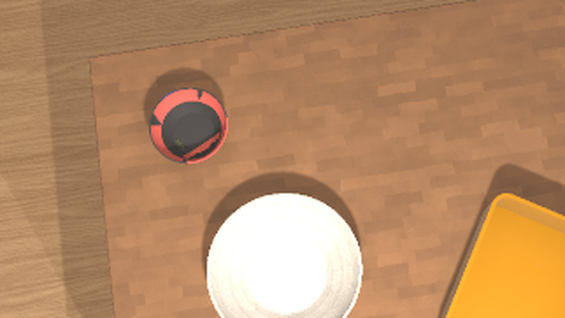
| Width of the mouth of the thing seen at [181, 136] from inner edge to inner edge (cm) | 10.2 centimeters |
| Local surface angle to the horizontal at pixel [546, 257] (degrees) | 0 degrees |
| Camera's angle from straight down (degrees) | 15 degrees |
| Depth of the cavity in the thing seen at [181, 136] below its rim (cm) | 3.8 centimeters |
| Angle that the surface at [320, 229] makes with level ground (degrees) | 44 degrees |
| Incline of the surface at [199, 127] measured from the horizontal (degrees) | 0 degrees |
